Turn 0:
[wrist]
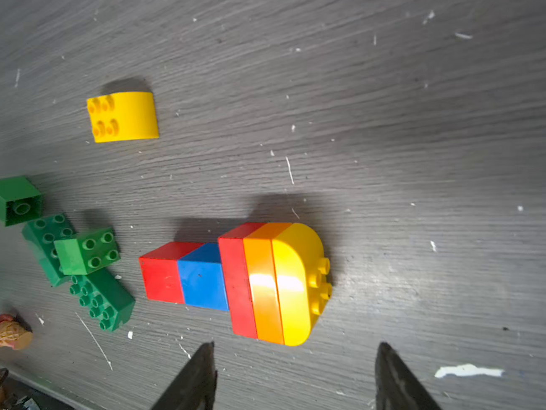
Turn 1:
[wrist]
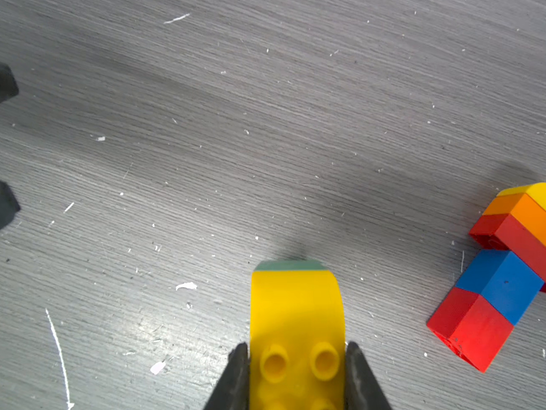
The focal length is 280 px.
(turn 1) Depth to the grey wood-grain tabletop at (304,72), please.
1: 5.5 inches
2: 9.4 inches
2
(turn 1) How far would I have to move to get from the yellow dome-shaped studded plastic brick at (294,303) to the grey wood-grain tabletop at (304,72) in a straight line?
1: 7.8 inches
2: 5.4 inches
1
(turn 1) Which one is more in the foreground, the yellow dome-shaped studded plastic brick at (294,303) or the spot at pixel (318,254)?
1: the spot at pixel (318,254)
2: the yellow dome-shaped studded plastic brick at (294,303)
2
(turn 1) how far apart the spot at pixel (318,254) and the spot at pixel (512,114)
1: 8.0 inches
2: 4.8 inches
1
